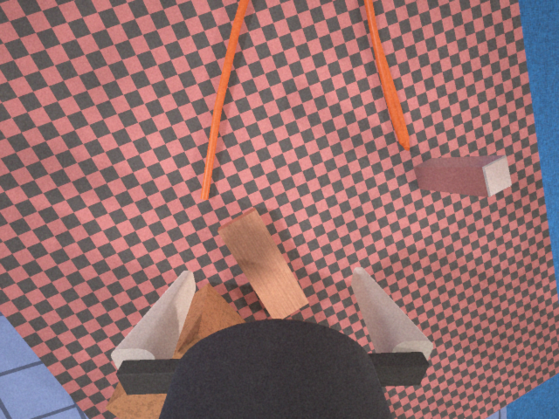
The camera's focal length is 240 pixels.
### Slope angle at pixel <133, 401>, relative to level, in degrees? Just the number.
0

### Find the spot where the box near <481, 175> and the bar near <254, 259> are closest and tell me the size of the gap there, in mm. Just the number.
130

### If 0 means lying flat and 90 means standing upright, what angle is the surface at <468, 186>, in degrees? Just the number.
90

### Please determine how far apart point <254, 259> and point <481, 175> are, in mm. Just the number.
157

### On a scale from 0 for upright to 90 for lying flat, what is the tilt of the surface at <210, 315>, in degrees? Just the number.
0

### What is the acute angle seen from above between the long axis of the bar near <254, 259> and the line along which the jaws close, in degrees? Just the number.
62

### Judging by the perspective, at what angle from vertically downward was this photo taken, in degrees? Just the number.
15

